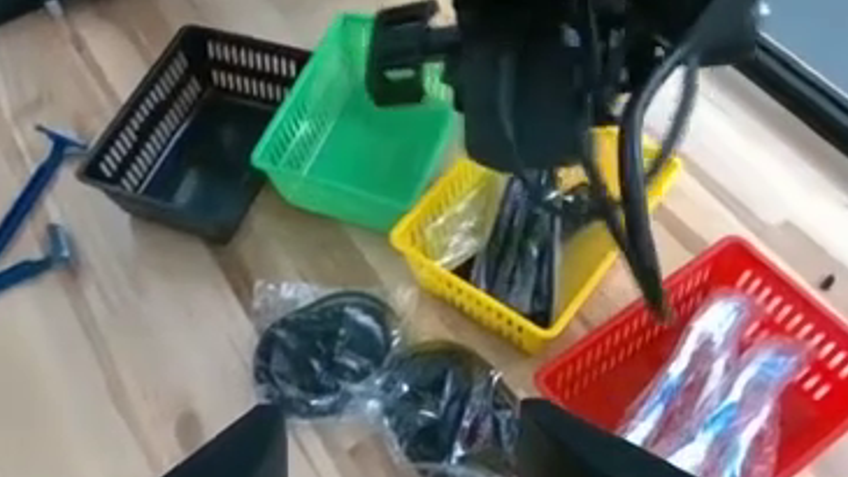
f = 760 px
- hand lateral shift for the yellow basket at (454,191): Right 6.0 centimeters.
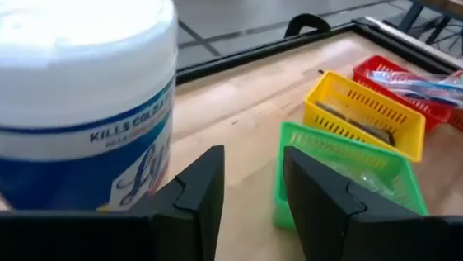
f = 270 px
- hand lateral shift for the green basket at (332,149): Right 11.2 centimeters.
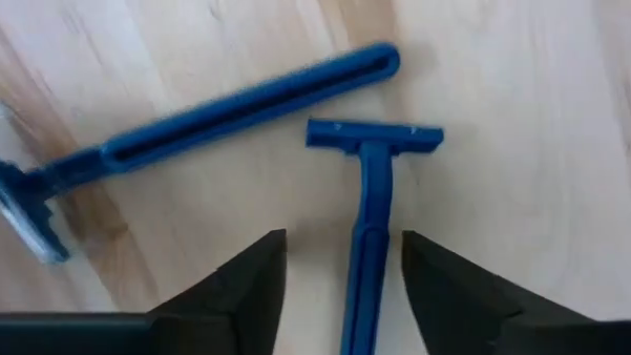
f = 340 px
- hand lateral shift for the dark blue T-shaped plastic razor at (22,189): Left 8.9 centimeters.
